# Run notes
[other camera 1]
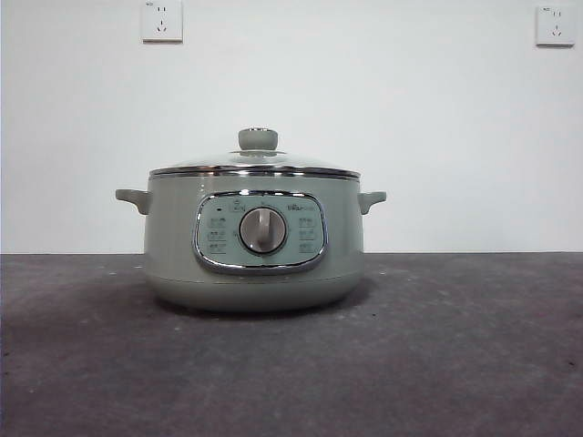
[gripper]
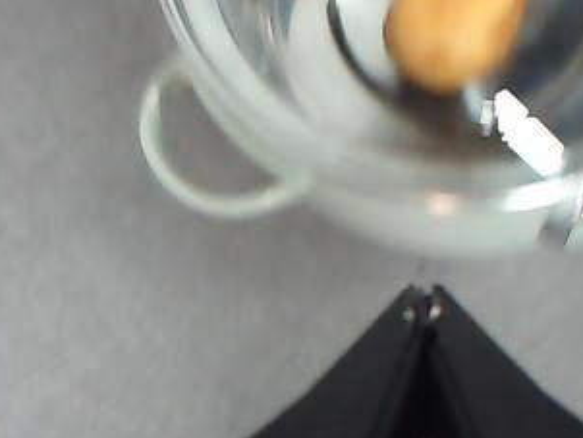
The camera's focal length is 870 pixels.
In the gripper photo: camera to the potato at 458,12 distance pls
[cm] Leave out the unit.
31.7
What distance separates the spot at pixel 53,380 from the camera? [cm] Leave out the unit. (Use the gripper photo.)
47.3
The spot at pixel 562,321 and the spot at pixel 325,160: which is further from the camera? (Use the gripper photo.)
spot at pixel 562,321
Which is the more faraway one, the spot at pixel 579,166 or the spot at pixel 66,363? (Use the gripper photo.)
spot at pixel 66,363
